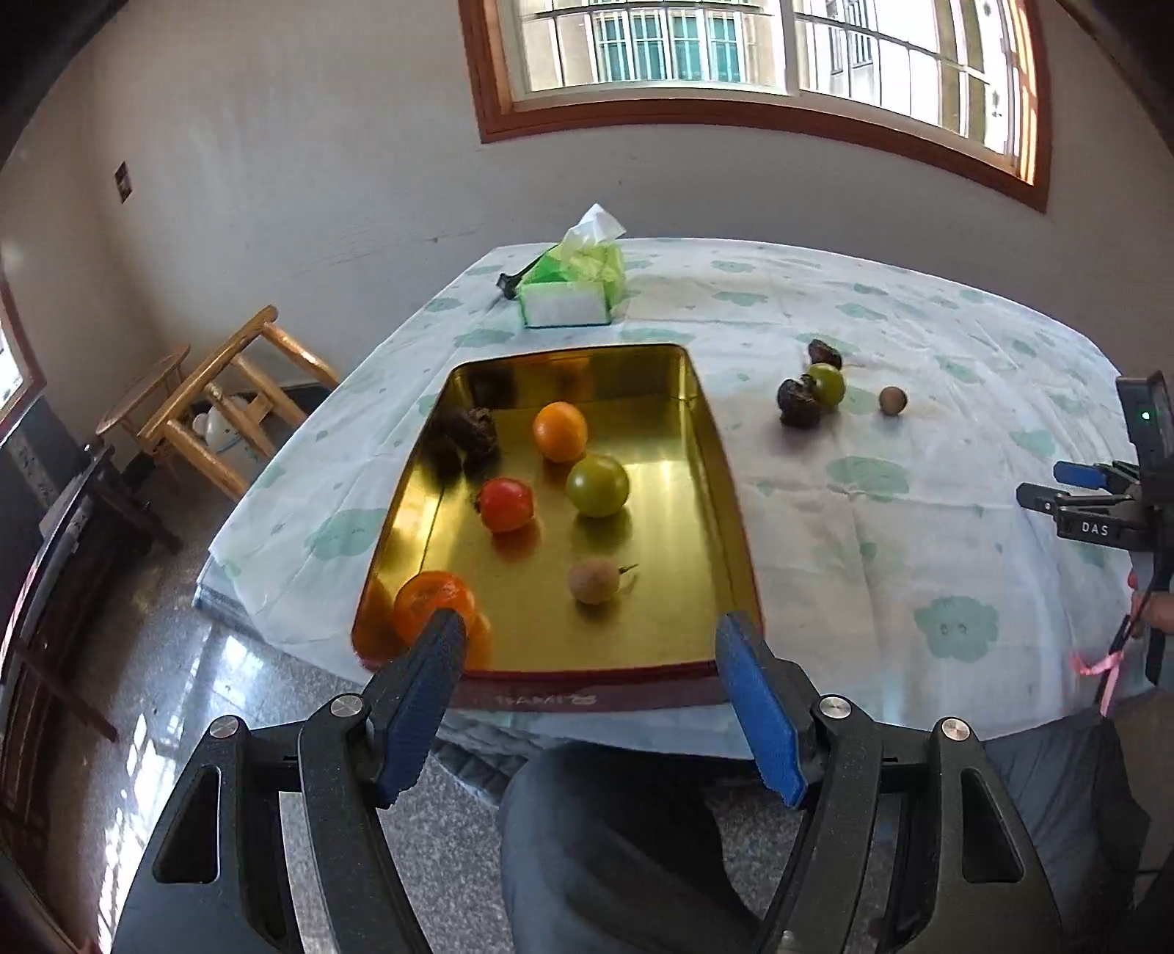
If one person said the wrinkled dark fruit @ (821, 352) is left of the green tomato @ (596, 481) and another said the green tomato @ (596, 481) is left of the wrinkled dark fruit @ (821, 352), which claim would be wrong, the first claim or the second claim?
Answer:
The first claim.
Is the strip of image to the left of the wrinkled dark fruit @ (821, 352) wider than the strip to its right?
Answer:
Yes.
